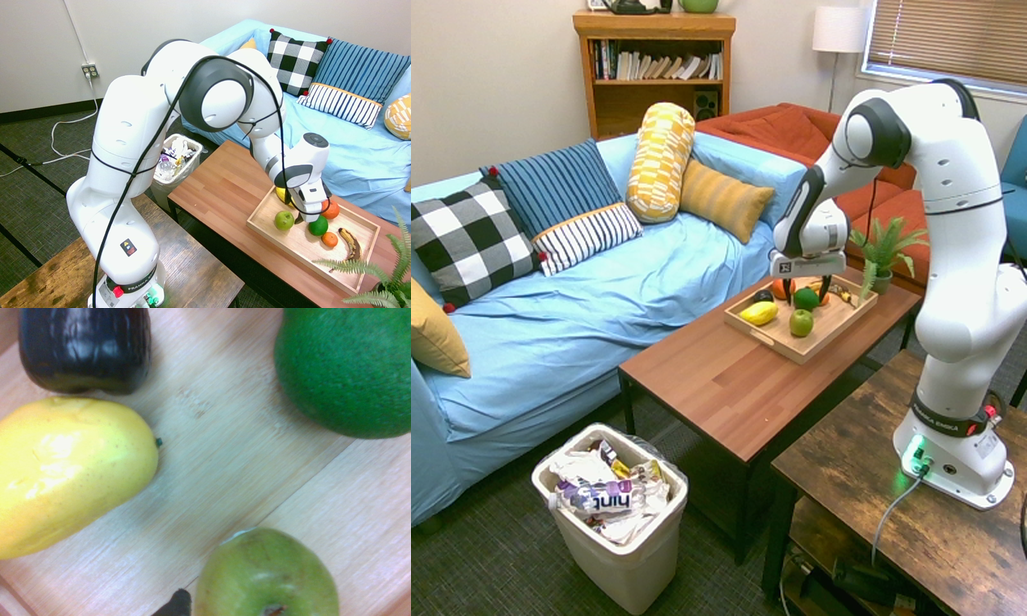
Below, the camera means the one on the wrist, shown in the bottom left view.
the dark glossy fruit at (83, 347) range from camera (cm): 16.6
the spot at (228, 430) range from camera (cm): 22.9
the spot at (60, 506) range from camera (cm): 17.5
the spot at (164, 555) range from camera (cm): 22.8
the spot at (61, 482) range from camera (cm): 17.1
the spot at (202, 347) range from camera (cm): 22.9
